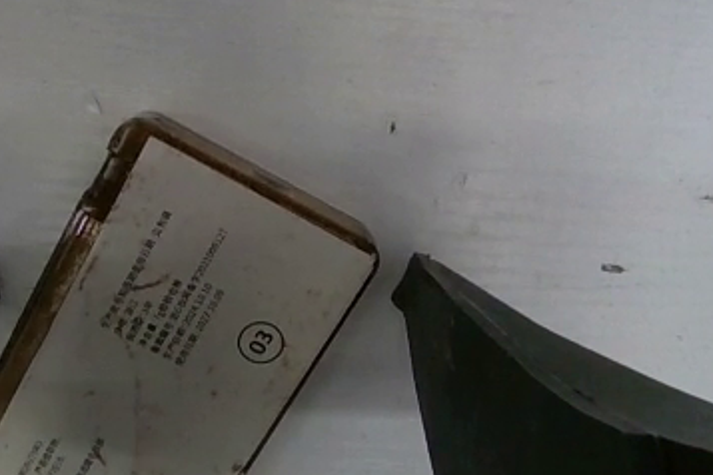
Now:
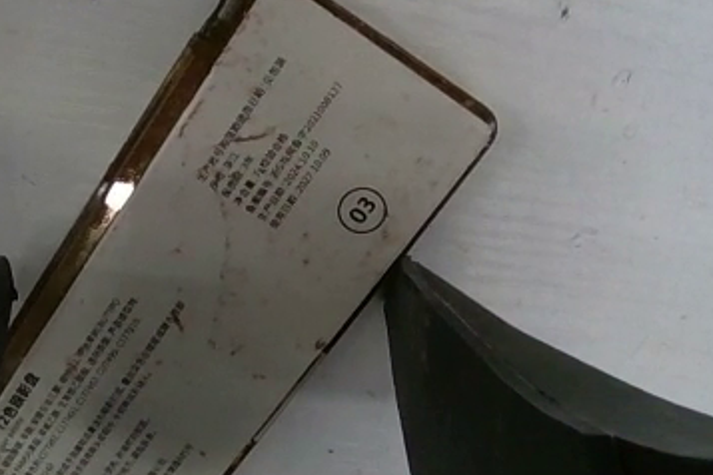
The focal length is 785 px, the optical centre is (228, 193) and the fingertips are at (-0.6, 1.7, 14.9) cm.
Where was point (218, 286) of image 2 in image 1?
[134, 422]
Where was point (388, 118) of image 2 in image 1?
[275, 257]
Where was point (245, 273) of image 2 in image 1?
[158, 408]
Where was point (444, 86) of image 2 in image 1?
[324, 224]
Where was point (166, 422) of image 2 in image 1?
out of view
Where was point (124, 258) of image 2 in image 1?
[42, 403]
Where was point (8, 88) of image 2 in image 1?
out of view
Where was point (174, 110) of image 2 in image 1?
[72, 266]
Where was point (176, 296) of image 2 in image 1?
[95, 434]
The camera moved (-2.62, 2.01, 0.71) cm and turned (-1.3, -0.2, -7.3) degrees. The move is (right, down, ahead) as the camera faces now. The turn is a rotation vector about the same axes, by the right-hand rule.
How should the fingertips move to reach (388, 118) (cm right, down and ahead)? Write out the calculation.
Match in image 1: (275, 257)
Lens distortion: small
Without the rotation = (275, 257) rotated by (1.3, 0.2, 7.3) degrees = (270, 245)
Shift in y = 245 - 118 = 127 px
Pixels from centre = 245 - 193 = 52 px
Depth = (focal length * move down - pixels from centre * move ahead) / shift = (785 * 2.01 - 52 * 0.71) / 127 = (1577.85 - 36.92) / 127 = 1540.93 / 127 = 12.1 cm
Right of the camera = (x - centre x) * depth / focal length = (388 - 228) * 12.1 / 785 = 2.5 cm
Down from the camera = (y - centre y) * depth / focal length = (118 - 193) * 12.1 / 785 = -1.2 cm
From the fingertips = (right, down, depth) - fingertips = (2.5, -1.2, 12.1) - (-0.6, 1.7, 14.9) = (3.1, -2.9, -2.8) cm
Between the fingers? no
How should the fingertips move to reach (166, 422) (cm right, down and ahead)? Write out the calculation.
Match in image 1: out of view, so can't triangulate
Estimated depth ~ 15.0 cm
Right of the camera = (x - centre x) * depth / focal length = (166 - 228) * 15.0 / 785 = -1.2 cm
Down from the camera = (y - centre y) * depth / focal length = (422 - 193) * 15.0 / 785 = 4.4 cm
From the fingertips = (right, down, depth) - fingertips = (-1.2, 4.4, 15.0) - (-0.6, 1.7, 14.9) = (-0.6, 2.7, 0.1) cm
Between the fingers? maybe
